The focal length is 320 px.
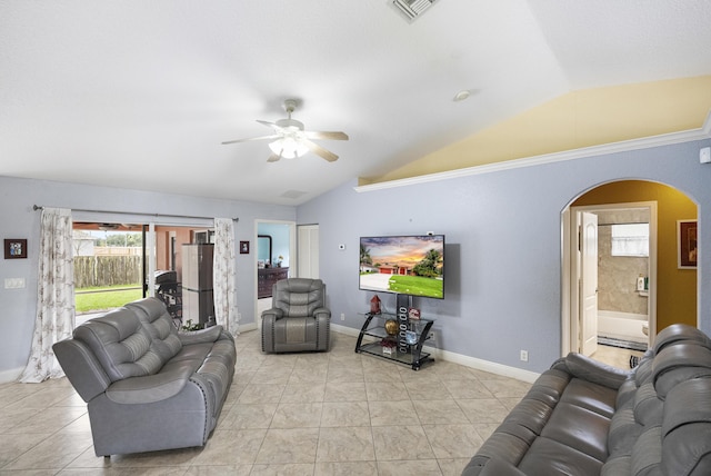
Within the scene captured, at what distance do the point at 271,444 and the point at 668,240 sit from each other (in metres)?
5.06

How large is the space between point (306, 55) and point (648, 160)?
3.17m

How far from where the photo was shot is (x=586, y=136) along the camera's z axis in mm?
3611

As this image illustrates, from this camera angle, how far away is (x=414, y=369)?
395 cm

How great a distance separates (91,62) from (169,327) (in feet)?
8.06

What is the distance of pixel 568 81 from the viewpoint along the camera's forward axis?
3395mm

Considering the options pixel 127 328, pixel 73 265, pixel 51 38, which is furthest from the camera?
pixel 73 265

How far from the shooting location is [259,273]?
788 cm

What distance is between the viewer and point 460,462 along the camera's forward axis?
90.0 inches

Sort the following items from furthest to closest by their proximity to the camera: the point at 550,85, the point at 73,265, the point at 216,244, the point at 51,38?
the point at 216,244 > the point at 73,265 > the point at 550,85 > the point at 51,38

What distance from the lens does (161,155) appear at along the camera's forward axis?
360 centimetres

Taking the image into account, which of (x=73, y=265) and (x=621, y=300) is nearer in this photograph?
(x=73, y=265)

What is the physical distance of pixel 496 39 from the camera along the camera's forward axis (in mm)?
2496

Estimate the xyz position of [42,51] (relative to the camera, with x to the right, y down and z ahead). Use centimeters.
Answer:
(-191, -113, 197)

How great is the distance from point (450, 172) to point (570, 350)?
250 cm

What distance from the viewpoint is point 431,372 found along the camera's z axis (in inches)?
154

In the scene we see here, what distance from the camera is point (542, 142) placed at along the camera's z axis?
3.87 metres

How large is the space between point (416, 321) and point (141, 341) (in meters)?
3.05

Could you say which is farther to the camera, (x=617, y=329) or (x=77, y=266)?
(x=617, y=329)

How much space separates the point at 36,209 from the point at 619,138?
6553 mm

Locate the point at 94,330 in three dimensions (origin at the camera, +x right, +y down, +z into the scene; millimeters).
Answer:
(-1889, 673, 2344)

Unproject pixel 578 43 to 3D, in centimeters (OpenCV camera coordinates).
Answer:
(177, -154, 257)
